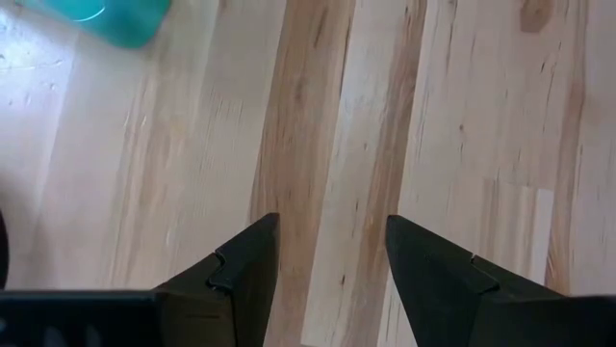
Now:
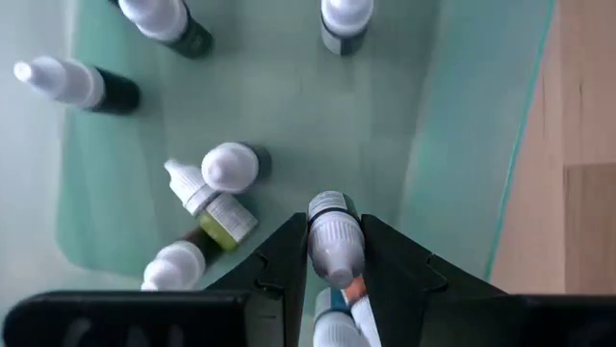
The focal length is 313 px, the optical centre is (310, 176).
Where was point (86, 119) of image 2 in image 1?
out of view
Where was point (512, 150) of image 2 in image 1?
out of view
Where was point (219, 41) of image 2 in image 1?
out of view
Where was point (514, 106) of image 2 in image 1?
out of view
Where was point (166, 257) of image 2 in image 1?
out of view
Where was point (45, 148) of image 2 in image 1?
out of view
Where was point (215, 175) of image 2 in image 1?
out of view
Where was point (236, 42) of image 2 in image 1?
out of view
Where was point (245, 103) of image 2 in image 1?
out of view
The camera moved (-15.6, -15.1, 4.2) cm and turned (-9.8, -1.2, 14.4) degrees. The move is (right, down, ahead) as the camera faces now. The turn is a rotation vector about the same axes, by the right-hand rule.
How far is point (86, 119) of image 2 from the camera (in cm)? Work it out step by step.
Same point in image 1: out of view, so can't triangulate
Depth: about 15.0 cm
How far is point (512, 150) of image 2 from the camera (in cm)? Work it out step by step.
Same point in image 1: out of view, so can't triangulate
Depth: about 13.7 cm
